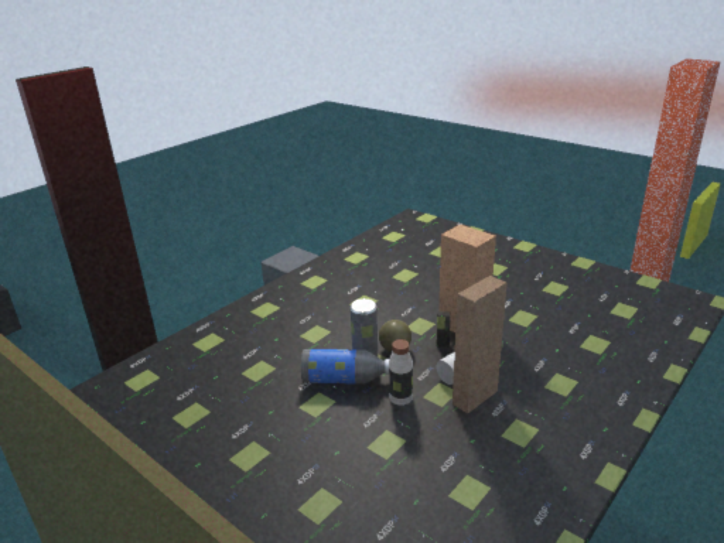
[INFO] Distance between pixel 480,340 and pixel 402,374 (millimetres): 157 millimetres
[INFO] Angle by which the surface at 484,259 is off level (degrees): 90°
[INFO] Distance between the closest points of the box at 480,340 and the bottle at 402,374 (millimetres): 75 millimetres
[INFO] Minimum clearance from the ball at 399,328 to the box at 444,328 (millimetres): 53 millimetres
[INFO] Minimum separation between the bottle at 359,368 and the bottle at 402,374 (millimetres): 17 millimetres
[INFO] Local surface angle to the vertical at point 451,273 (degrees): 0°
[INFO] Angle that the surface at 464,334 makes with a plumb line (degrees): 0°
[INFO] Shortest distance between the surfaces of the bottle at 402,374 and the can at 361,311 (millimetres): 89 millimetres
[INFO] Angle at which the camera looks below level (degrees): 29°
